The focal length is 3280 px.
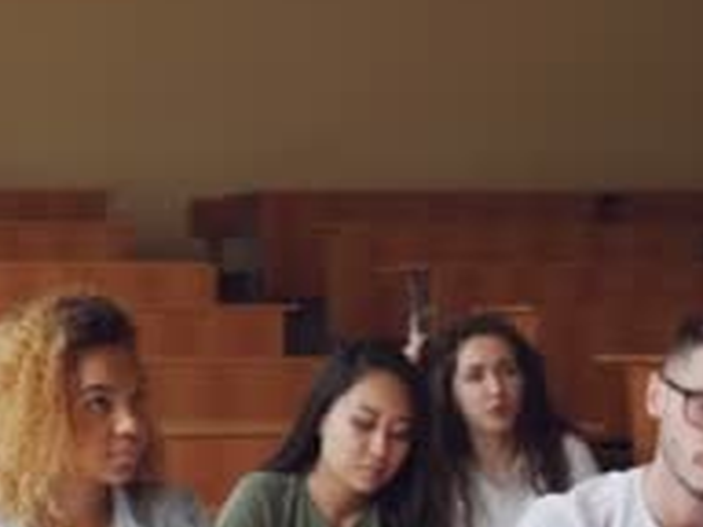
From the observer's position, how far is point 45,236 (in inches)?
383

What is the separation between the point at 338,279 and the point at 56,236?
85cm

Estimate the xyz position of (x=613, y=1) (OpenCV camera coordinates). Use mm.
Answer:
(994, -994, 12570)

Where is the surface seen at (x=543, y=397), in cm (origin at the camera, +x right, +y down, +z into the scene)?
(35, 24, 591)

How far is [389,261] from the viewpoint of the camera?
9.70 metres

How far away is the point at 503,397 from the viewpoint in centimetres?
586

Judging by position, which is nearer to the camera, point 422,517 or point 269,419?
point 422,517

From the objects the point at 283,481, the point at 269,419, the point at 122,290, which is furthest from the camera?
the point at 122,290

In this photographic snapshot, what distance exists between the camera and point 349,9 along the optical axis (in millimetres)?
12288

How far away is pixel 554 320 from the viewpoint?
27.2 ft

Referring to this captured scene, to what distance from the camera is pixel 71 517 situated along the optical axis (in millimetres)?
3722

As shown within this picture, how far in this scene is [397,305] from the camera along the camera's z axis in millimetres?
9456

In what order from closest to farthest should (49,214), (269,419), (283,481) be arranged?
1. (283,481)
2. (269,419)
3. (49,214)

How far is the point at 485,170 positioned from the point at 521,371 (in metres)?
6.57

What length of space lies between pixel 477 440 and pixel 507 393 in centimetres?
11

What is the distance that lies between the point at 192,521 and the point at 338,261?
5881 mm

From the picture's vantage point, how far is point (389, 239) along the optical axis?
32.2ft

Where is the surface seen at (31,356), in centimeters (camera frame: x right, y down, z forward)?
(-36, 10, 365)

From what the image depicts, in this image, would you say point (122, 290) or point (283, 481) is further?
point (122, 290)

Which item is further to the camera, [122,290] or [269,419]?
[122,290]

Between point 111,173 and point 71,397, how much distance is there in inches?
332

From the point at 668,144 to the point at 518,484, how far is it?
22.3 ft

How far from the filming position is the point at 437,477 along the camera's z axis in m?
5.59
